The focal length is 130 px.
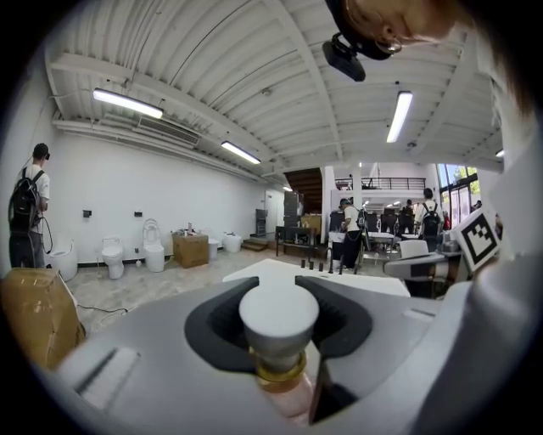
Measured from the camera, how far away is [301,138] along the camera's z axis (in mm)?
2507

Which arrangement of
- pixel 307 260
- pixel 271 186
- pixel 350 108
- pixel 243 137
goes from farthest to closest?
pixel 271 186, pixel 307 260, pixel 243 137, pixel 350 108

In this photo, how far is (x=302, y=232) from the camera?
3147mm

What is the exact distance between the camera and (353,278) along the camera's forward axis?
3.213ft

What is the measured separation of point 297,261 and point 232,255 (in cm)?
173.2

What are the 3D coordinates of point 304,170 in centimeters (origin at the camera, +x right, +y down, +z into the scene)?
(102.6, -156.3, 409.8)

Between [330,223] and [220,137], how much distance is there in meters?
3.590

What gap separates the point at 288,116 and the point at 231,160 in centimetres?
239.5

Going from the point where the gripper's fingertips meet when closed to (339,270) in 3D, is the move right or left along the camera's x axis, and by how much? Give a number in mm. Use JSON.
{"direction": "right", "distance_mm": 635}

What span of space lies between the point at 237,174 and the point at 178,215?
2273mm

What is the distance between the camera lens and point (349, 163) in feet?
9.717

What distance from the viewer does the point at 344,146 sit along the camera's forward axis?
2.641 m

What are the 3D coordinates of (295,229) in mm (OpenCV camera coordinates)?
(558, 337, 3197)

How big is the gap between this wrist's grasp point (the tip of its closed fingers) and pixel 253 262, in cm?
307.3

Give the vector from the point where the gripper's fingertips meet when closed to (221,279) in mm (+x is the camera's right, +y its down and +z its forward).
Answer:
(-908, 1029, 1844)

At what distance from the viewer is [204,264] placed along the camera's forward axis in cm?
248.2

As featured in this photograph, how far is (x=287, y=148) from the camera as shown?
117.33 inches

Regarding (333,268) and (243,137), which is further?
(333,268)

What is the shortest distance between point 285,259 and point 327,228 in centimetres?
156.8

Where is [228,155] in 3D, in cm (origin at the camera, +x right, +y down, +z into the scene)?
(-131.8, -177.6, 340.6)

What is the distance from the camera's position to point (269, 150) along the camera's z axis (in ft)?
9.837

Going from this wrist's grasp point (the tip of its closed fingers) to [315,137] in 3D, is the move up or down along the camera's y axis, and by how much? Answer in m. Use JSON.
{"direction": "up", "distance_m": 1.767}

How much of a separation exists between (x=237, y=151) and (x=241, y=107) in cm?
98.3

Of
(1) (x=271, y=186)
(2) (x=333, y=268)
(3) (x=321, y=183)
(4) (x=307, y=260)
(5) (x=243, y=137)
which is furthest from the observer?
(1) (x=271, y=186)

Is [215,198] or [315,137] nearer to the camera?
[315,137]

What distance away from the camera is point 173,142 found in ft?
6.486

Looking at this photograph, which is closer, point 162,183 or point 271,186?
point 162,183
